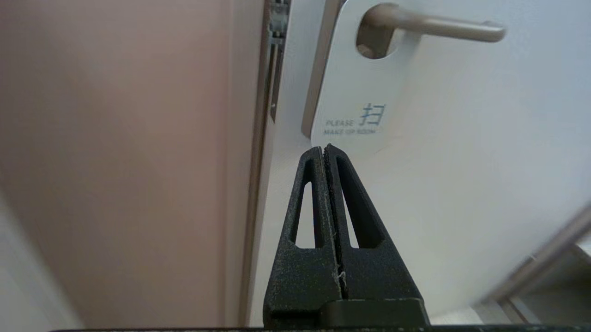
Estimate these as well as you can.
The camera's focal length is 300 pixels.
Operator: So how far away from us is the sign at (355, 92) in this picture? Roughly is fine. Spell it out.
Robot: Thirty centimetres.
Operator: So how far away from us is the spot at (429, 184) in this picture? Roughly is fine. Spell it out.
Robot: Fifty-two centimetres.
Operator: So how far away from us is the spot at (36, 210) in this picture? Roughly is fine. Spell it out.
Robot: Forty centimetres.
